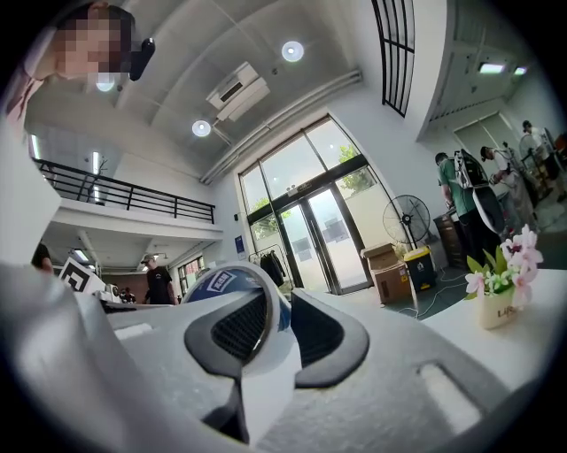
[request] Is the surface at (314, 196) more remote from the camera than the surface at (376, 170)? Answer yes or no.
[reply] Yes.
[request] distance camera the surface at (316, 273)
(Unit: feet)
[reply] 9.2
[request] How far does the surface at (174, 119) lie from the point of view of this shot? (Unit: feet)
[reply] 9.2
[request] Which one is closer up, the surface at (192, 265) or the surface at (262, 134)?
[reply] surface at (262, 134)
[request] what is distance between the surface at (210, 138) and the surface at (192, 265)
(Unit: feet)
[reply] 17.6
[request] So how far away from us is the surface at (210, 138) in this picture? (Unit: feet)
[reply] 13.0
